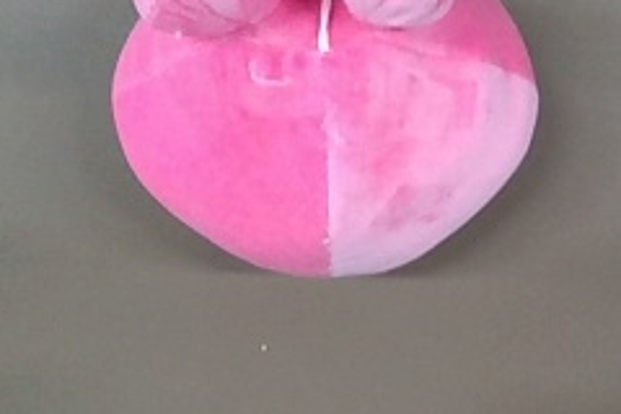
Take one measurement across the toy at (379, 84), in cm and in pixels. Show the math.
True size ≈ 18.1 cm
Endpoints: (115, 107), (533, 71)
Size in the image = √((533 − 115)² + (107 − 71)²) = 420 px
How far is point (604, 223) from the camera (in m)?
0.529
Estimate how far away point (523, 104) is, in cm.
44.3
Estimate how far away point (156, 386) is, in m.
0.550
